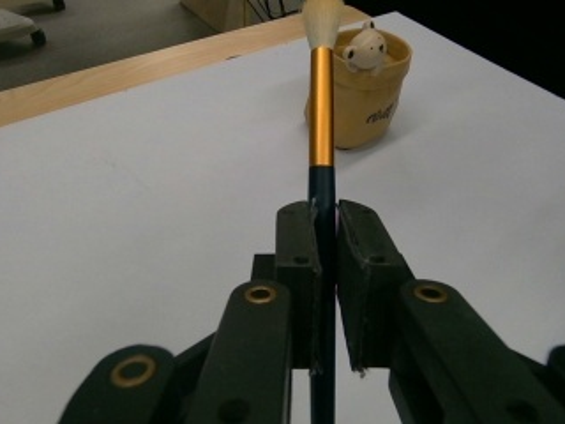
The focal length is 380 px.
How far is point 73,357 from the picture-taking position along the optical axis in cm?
21.3

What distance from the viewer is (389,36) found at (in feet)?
1.08

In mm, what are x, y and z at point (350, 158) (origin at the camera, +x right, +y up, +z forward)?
(60, 47, 338)

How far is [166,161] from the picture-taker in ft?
1.05

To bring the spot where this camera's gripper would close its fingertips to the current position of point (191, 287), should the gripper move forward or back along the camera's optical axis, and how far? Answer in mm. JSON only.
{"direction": "forward", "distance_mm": 133}

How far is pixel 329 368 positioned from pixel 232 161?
25.6 cm

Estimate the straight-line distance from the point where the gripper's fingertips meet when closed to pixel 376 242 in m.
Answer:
0.03

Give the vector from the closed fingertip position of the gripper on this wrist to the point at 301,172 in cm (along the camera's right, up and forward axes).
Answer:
(0.5, 4.1, 20.8)

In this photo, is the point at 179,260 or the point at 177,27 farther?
the point at 177,27

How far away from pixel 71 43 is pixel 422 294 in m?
1.98

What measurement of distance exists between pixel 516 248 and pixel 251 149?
22.4cm

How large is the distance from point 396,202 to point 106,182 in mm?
229

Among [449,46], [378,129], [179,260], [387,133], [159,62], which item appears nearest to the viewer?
[179,260]

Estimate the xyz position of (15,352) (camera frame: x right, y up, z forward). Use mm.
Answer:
(-149, -78, 213)

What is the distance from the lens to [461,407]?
4.9cm

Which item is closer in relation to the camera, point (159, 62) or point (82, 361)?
point (82, 361)

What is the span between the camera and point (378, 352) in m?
0.08

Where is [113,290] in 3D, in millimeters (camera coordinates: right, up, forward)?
(-106, -50, 241)

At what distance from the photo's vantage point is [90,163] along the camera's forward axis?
314mm

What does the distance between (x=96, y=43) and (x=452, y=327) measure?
195.9 centimetres

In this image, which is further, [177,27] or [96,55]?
[177,27]

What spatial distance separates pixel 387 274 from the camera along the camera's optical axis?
0.07m

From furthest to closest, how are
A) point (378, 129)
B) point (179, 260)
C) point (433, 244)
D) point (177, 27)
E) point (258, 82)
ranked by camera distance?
point (177, 27) → point (258, 82) → point (378, 129) → point (433, 244) → point (179, 260)

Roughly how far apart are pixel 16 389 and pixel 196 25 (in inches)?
75.81

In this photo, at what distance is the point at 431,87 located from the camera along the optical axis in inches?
16.69

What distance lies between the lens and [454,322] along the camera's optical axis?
2.46 inches

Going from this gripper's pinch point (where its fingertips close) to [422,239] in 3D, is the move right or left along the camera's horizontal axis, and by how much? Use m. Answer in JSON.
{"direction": "right", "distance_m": 0.093}
